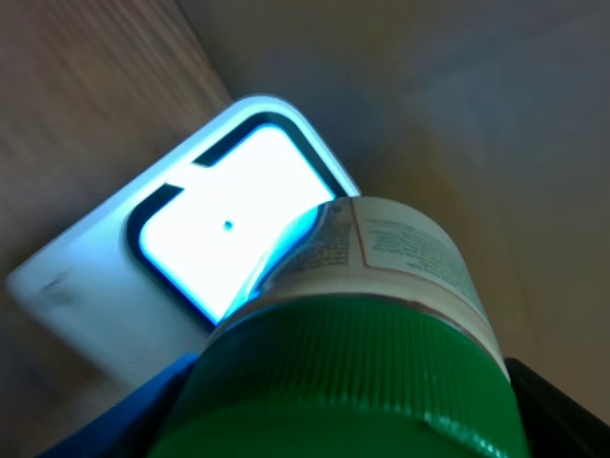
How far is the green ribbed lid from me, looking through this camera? I'd estimate 2.4 in.
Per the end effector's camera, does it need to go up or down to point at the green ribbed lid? Up, in the camera frame.
